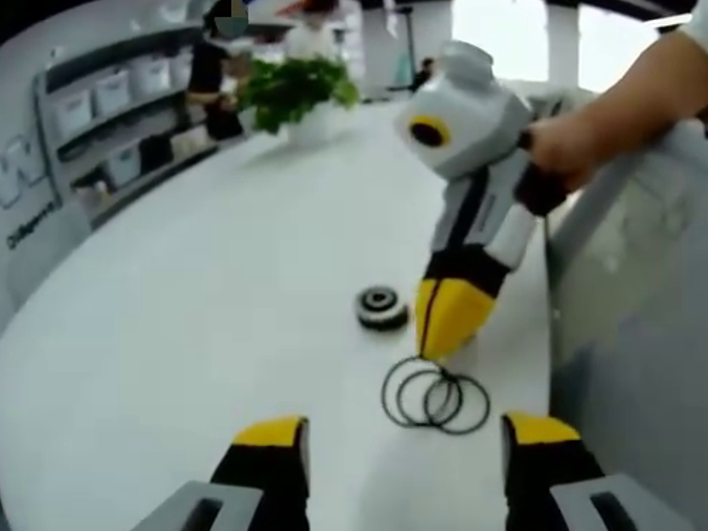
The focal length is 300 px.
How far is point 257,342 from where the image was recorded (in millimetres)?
252

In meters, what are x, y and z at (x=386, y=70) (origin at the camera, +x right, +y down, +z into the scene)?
(0.376, -2.896, 3.777)

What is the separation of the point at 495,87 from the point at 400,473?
9.45 inches

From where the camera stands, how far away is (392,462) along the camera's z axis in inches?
5.96

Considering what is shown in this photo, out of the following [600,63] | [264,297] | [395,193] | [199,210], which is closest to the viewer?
[264,297]

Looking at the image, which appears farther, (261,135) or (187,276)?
(261,135)

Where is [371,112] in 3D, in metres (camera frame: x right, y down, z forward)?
(0.060, -0.720, 1.293)

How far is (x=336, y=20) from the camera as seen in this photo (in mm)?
3063

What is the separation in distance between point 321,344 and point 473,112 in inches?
7.89

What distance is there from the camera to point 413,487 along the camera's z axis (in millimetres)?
135

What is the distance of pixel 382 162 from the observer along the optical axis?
23.57 inches

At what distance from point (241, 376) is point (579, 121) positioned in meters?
0.336

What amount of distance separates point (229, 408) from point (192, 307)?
15.5cm

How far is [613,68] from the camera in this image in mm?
2390

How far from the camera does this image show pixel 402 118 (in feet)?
0.572

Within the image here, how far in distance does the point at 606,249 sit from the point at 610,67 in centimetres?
494.8

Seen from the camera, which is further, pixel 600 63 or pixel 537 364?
pixel 600 63

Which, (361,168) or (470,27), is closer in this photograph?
(361,168)

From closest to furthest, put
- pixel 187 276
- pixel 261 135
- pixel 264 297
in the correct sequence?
pixel 264 297, pixel 187 276, pixel 261 135

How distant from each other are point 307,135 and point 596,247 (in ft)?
2.546

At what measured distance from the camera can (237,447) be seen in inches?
3.16

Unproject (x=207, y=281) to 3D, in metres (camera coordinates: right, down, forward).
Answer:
(-0.185, 0.019, 0.347)

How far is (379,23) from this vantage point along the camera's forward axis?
3.374 meters
